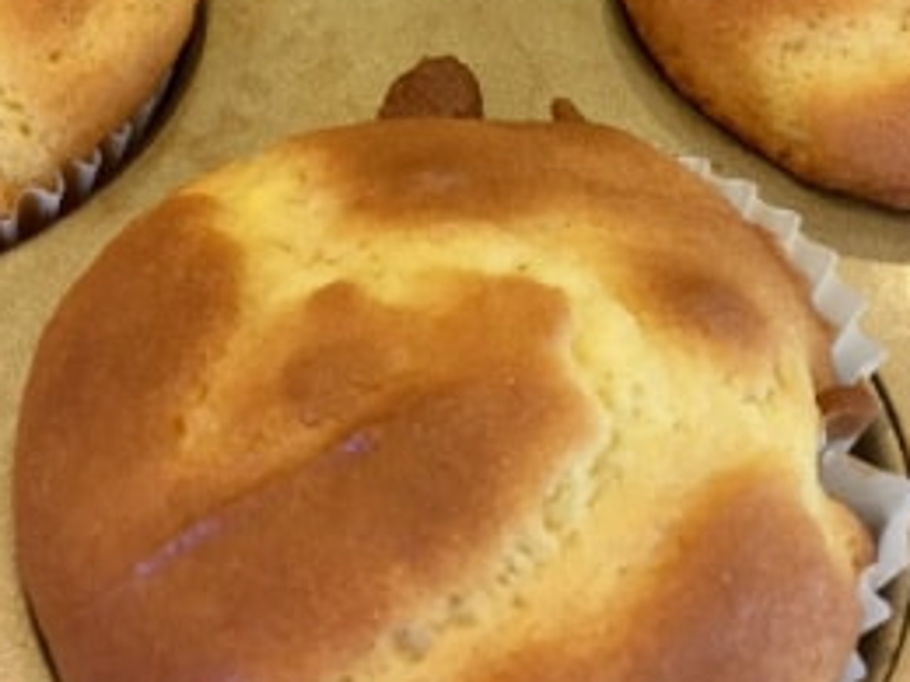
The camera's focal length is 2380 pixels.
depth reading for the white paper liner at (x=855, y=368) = 216 mm
